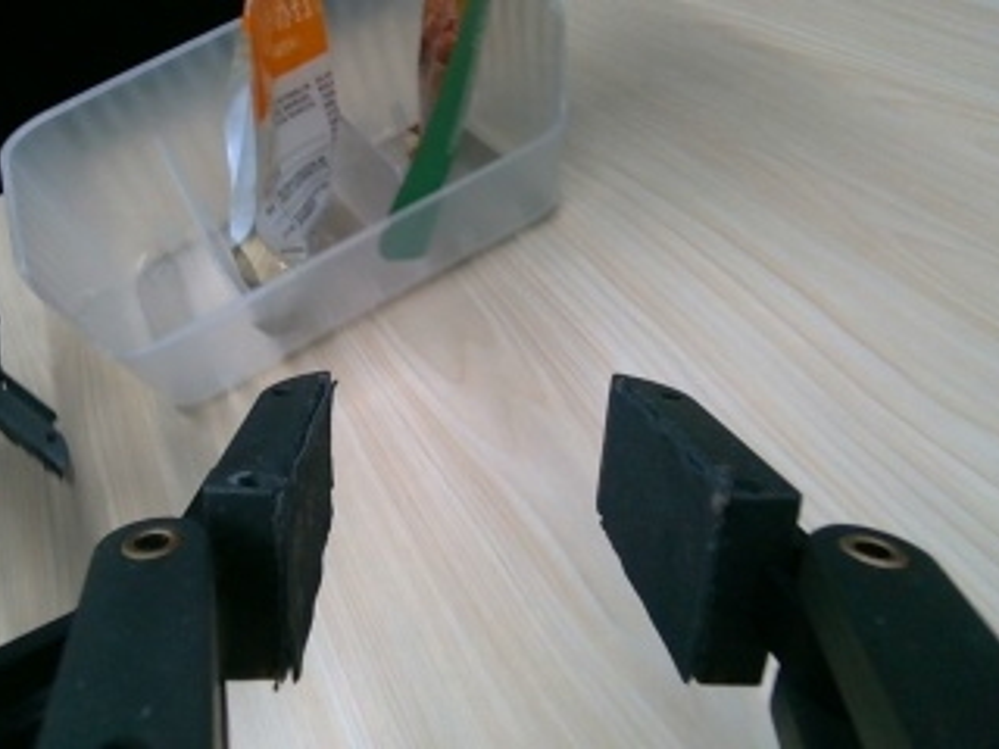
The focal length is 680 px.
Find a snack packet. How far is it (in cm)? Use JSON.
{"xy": [285, 101], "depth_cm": 28.4}
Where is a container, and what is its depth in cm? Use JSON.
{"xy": [113, 163], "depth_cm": 34.8}
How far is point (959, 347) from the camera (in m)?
0.24
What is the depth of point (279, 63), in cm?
27.8
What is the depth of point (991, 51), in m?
0.33
